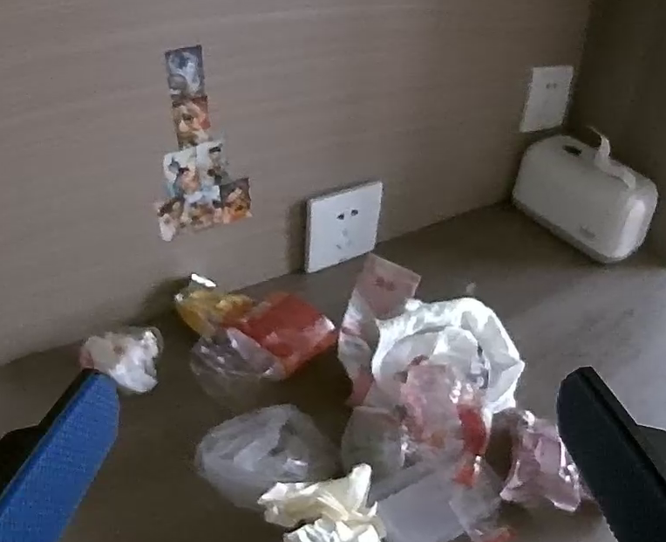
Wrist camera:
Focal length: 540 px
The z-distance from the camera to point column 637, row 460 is 0.079 meters.
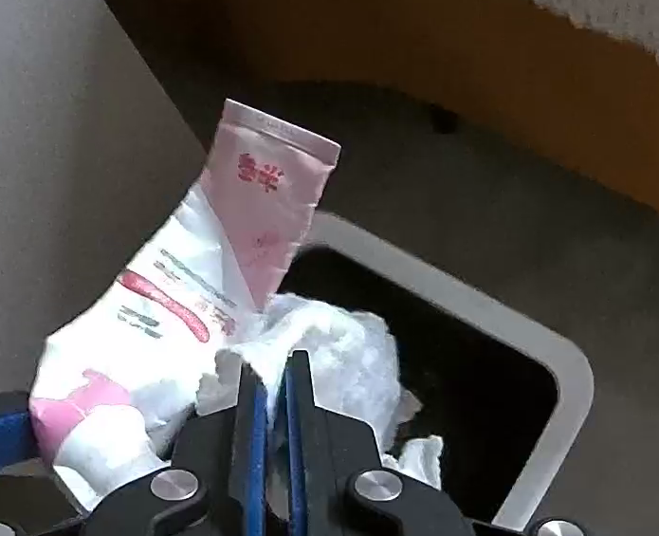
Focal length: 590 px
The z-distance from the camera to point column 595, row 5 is 0.277 meters.
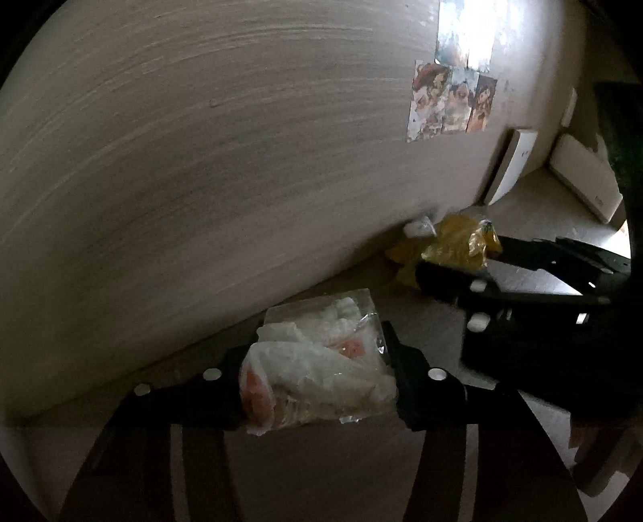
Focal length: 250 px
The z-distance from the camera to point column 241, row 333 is 0.128 meters.
